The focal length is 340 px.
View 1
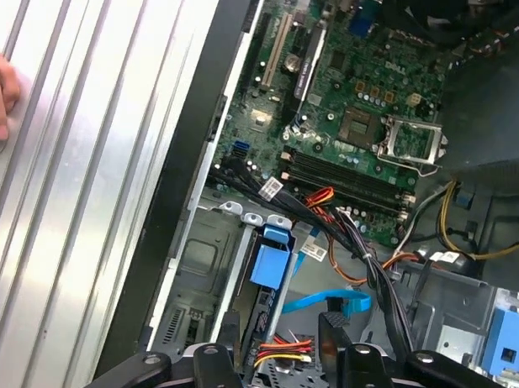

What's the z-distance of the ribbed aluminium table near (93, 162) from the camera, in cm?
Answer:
36.5 cm, roughly.
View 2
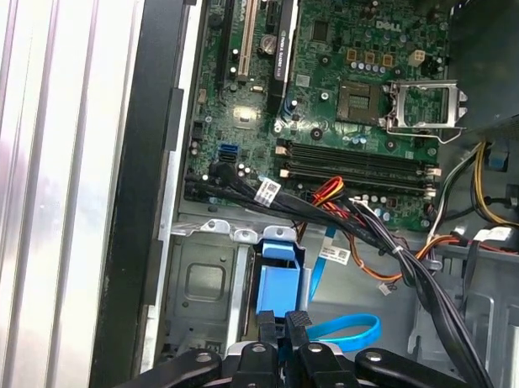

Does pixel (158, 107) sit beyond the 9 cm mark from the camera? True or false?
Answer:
true
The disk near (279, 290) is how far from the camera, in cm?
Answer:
17.6 cm, roughly.
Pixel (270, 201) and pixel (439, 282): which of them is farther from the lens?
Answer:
Pixel (439, 282) is deeper.
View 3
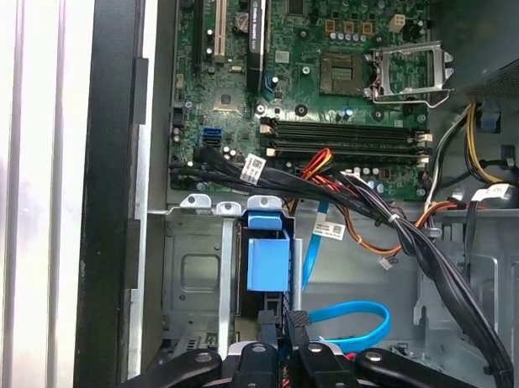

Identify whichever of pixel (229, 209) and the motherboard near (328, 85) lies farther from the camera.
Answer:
the motherboard near (328, 85)
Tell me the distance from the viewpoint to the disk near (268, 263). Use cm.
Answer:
Somewhere near 16.7 cm.
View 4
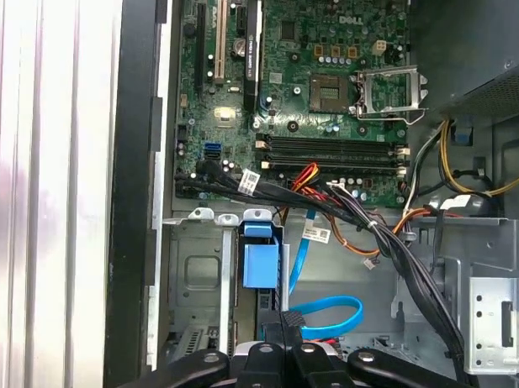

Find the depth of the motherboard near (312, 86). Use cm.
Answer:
I'd estimate 35.5 cm.
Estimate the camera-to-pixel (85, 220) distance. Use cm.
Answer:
Its depth is about 35.1 cm.
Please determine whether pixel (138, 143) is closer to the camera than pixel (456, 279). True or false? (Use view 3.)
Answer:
true
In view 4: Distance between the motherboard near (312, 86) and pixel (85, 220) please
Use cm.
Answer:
My estimate is 27.8 cm.
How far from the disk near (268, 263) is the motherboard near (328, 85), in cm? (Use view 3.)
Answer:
Roughly 21.4 cm.
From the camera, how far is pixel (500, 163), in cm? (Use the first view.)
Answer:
About 29.2 cm from the camera.
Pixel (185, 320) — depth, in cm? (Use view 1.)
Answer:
It's about 32.0 cm away.
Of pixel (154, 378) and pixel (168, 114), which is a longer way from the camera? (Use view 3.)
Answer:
Probably pixel (168, 114).
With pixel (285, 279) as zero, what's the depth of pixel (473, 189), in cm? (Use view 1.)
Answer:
Roughly 16.1 cm farther from the camera.
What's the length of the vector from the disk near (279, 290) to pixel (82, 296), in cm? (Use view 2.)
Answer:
Best guess: 24.0 cm.
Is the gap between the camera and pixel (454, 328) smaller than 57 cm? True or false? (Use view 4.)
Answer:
true
